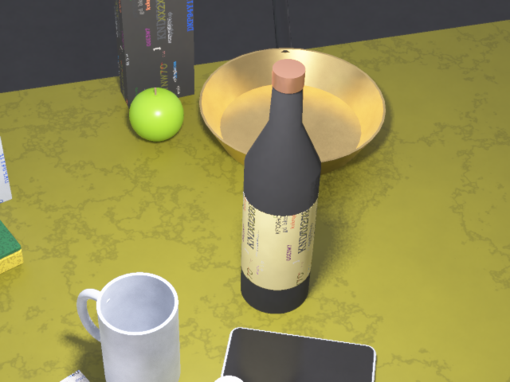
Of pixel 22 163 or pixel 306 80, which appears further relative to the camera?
pixel 306 80

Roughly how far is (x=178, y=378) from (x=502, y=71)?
696mm

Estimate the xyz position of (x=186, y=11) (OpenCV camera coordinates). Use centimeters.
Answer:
(-8.6, -22.8, 125.0)

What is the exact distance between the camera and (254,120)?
1303 millimetres

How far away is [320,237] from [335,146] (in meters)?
0.163

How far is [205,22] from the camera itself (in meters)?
2.845

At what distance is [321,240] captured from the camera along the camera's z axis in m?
1.152

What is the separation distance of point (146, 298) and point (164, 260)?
141mm

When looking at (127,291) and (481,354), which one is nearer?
(127,291)

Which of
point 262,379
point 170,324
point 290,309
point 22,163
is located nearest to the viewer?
point 170,324

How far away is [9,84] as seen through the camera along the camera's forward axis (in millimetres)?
2605

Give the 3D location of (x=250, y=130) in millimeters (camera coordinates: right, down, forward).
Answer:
(-6, -79, 1287)

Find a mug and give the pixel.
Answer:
[135,313]

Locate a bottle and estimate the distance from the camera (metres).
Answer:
(280, 200), 0.952 metres

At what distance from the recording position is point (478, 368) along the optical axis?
1024 millimetres

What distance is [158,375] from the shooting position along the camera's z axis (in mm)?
958

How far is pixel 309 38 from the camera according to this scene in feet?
9.194

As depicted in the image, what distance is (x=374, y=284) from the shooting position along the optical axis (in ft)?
3.625

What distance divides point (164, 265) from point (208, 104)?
0.852 feet
